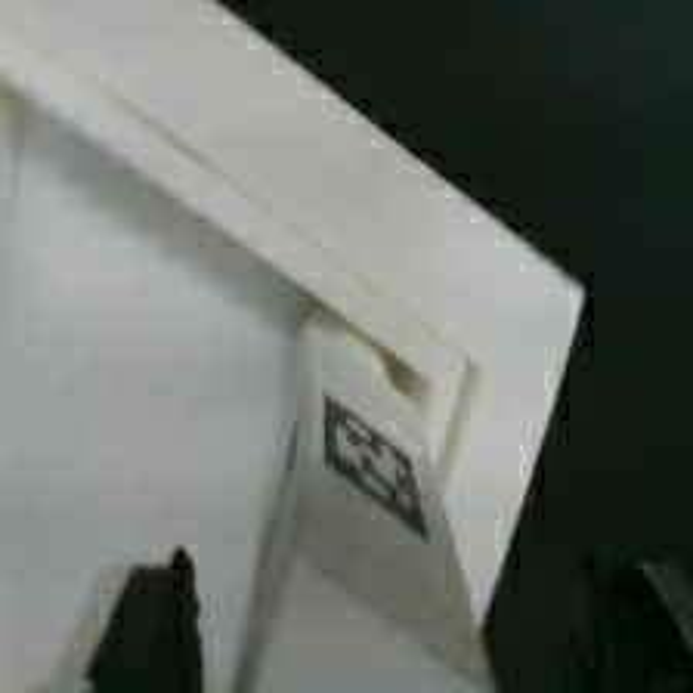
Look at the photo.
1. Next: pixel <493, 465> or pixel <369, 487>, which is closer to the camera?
pixel <369, 487>
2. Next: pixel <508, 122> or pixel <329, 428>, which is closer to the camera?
pixel <329, 428>
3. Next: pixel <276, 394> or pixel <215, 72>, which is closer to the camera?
pixel <215, 72>
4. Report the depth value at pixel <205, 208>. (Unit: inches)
4.6 inches
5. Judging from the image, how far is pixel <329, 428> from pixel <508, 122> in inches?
3.5 inches
